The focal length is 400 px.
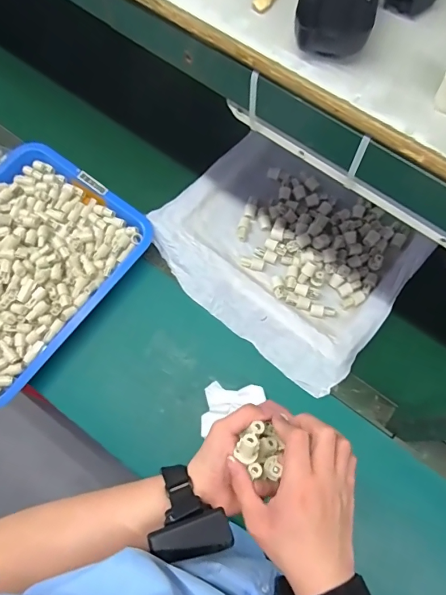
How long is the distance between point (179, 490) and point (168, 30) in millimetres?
401

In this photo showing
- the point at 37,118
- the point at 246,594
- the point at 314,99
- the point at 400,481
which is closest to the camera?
the point at 314,99

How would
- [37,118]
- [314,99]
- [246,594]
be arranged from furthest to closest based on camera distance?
[37,118]
[246,594]
[314,99]

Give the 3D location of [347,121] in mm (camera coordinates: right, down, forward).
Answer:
(88, -123, 298)

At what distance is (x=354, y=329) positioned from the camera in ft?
2.300

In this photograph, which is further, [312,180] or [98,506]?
[312,180]

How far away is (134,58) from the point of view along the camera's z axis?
0.953 m

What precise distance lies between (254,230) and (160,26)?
0.452 metres

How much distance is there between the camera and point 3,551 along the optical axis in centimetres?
31.6

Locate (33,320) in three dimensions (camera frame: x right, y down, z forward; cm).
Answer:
(-32.6, 4.1, 69.8)

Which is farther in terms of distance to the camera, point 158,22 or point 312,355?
point 312,355

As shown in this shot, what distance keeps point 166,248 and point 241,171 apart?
0.221 metres

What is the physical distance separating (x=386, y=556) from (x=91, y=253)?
0.719m

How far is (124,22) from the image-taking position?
1.261 ft

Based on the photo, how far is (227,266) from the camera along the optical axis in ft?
2.445

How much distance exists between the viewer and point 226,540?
0.332 meters

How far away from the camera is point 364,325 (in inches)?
27.67

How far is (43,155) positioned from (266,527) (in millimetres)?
785

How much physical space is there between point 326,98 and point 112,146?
2.904 feet

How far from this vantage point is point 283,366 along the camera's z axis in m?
0.695

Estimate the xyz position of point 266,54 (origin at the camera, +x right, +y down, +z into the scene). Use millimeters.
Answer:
(32, -174, 309)

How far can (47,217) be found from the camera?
0.781m

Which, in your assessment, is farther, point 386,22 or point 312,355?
point 312,355
